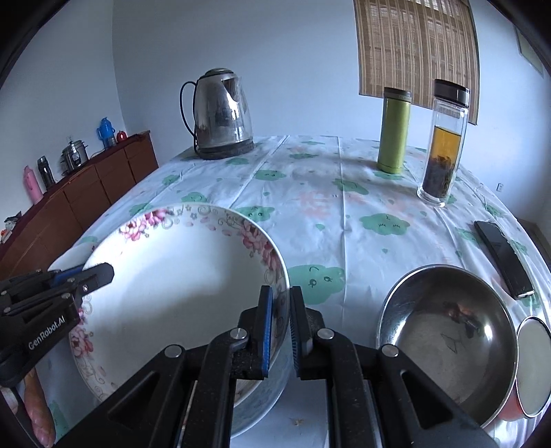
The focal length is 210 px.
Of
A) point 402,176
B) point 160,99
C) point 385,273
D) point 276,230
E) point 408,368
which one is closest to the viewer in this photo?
point 408,368

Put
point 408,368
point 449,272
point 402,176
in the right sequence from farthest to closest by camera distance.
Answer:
point 402,176
point 449,272
point 408,368

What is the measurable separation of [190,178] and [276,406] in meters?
0.437

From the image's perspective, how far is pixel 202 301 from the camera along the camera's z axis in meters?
0.147

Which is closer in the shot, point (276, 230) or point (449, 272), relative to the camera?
point (449, 272)

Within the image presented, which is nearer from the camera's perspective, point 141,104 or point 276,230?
point 276,230

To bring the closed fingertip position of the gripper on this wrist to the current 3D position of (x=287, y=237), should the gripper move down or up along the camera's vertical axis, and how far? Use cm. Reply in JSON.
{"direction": "up", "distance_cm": 3.6}

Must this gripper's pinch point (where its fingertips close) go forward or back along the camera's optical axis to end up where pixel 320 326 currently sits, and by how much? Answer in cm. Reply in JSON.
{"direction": "back", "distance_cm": 4.6}

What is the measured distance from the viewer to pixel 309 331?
3.08 inches

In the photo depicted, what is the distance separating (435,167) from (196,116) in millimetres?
569

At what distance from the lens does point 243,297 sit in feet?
0.473

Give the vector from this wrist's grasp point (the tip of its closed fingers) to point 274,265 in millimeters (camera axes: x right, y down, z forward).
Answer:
(-3, -18, 8)

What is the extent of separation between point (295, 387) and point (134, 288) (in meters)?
0.153

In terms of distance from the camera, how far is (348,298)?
18.1 centimetres

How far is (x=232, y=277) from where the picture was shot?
0.509ft

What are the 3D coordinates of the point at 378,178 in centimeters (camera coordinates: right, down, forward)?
(19.8, -11.5, 37.1)

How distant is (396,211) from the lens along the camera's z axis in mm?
283

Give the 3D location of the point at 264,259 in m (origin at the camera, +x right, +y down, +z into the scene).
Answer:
(-0.009, 0.016, 0.147)

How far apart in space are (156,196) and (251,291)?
1.123 feet

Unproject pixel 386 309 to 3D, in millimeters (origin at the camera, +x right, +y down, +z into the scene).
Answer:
(66, 44, 111)

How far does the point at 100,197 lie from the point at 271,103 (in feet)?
5.641

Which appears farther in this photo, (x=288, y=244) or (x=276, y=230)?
(x=276, y=230)

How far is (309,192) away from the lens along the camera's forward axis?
0.335m

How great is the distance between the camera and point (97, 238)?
0.935 feet

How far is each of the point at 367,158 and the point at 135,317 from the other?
0.532m

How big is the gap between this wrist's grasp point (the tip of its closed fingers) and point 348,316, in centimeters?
7.8

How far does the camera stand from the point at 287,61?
48.07 inches
